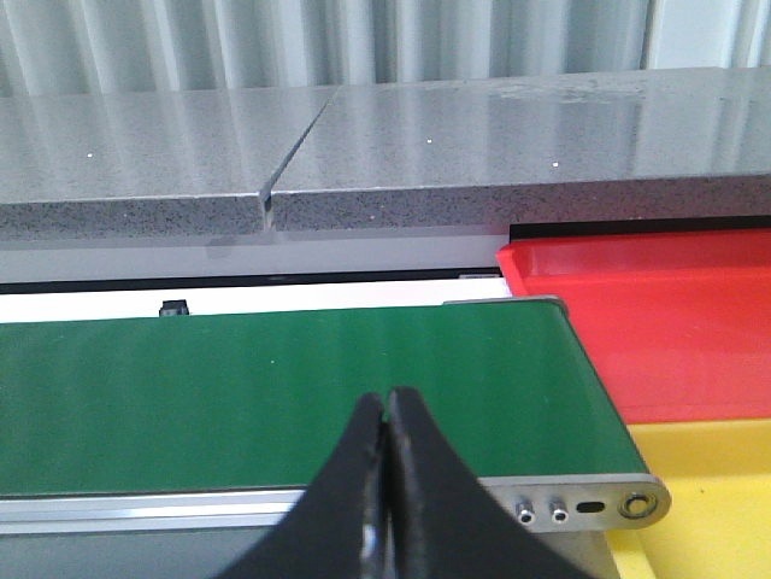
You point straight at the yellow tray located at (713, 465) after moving 7 in to the right and 6 in down.
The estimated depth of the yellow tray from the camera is 13 in.
